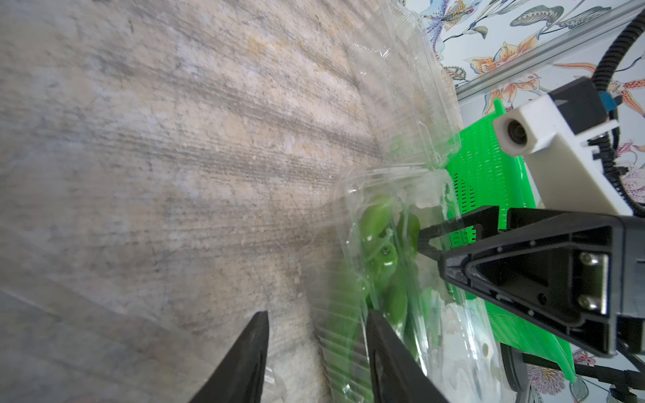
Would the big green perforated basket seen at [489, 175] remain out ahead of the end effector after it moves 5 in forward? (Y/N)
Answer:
Y
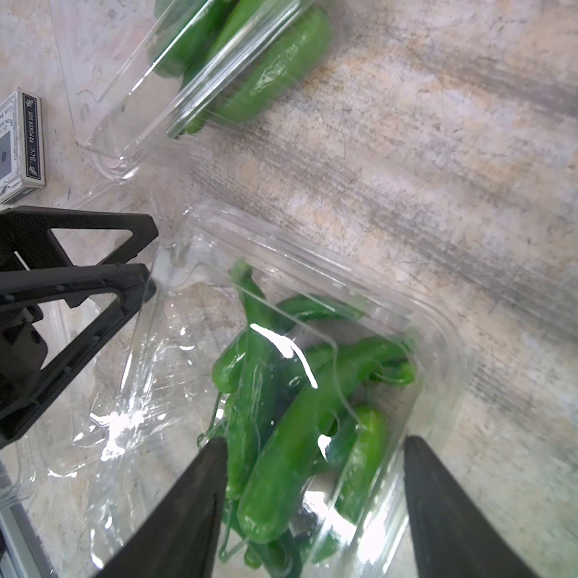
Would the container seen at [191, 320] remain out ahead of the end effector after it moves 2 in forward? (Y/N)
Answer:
Y
